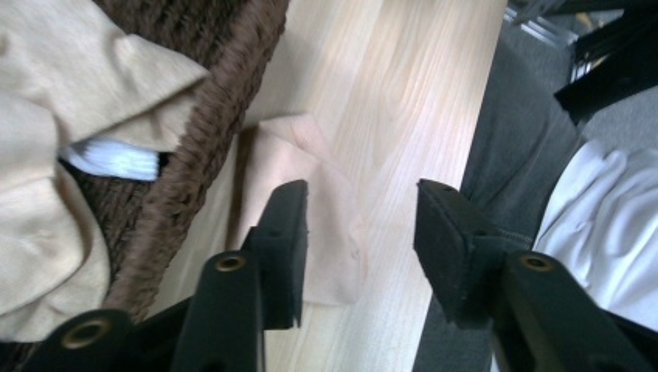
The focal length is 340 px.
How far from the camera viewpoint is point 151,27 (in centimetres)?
19.9

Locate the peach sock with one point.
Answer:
[311, 225]

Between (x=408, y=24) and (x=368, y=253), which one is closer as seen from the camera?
(x=368, y=253)

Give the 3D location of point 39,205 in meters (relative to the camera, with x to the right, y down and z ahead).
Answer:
(-0.132, 0.009, 0.152)

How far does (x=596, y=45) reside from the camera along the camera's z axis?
1097mm

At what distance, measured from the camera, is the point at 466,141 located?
264 millimetres

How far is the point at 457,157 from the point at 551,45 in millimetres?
1192

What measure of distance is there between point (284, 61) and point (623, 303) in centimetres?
32.3

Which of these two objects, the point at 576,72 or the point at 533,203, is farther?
the point at 576,72

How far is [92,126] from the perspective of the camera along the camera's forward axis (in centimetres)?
16.7

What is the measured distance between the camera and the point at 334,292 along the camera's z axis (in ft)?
0.702

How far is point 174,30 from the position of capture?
0.665 ft

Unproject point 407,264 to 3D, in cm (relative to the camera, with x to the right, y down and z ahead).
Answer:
(5.6, 5.6, 23.6)

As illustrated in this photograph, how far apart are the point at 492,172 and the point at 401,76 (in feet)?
0.581

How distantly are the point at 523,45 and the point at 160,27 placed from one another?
1.223 meters

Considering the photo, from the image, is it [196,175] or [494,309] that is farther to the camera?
[196,175]

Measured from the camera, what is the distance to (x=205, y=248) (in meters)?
0.197

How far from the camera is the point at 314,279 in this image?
21.0 cm
